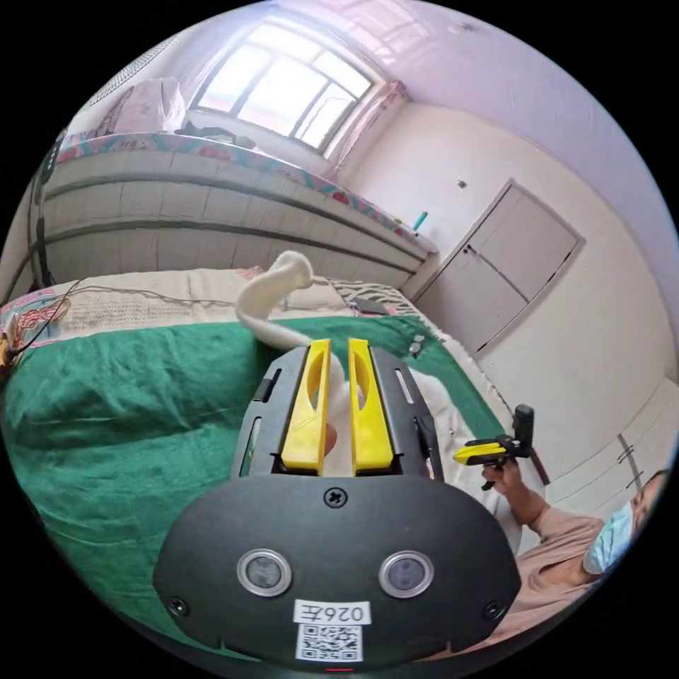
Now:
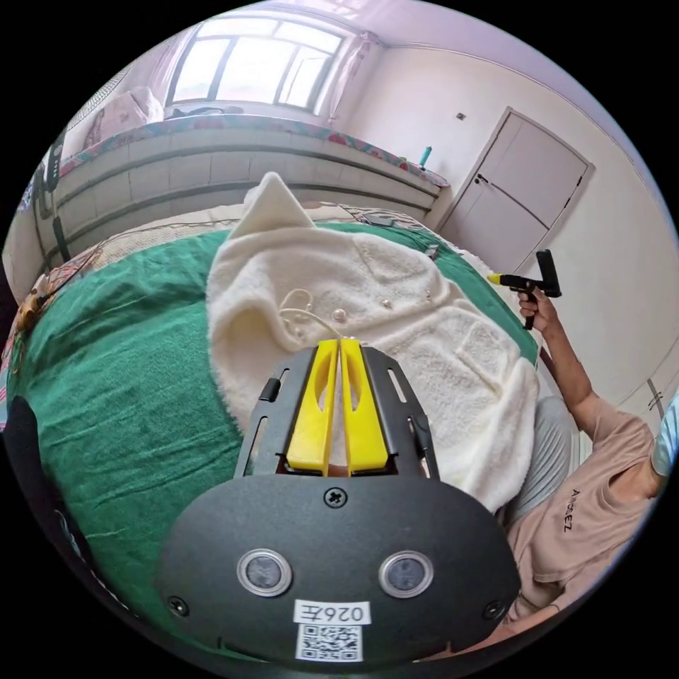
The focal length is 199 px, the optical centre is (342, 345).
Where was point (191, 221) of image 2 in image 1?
[167, 292]
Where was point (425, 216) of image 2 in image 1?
[409, 278]
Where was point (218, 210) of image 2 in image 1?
[200, 278]
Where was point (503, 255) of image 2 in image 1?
[480, 326]
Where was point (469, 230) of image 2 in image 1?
[450, 298]
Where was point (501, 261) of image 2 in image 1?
[477, 330]
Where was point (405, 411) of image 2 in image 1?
on the gripper
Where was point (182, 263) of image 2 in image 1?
[153, 377]
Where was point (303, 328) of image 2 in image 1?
hidden
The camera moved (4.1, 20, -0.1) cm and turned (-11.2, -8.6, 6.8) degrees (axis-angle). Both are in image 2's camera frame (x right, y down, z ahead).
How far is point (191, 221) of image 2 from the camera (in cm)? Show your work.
In image 1: (167, 292)
Lens distortion: too large to triangulate
Estimated depth: about 40.7 cm
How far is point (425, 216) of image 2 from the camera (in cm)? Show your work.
In image 1: (409, 278)
Lens distortion: too large to triangulate
Estimated depth: about 217.1 cm
